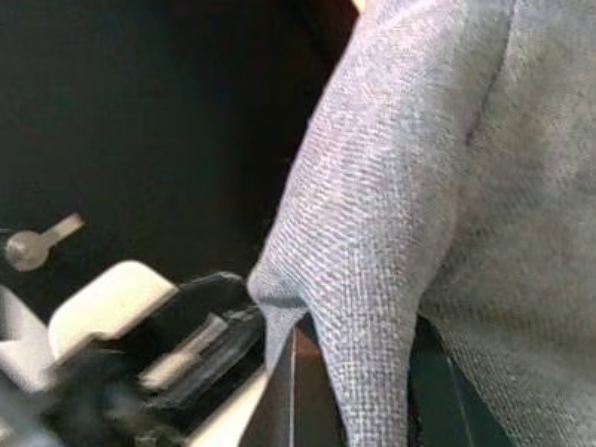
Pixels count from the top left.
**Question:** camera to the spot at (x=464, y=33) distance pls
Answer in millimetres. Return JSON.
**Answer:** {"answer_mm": 114}

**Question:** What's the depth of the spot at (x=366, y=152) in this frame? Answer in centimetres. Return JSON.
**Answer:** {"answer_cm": 9.6}

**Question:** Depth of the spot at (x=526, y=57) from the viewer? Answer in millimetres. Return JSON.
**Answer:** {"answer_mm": 119}

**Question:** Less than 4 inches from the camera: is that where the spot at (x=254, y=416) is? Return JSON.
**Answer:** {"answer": true}

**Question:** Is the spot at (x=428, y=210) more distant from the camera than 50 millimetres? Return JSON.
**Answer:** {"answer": true}

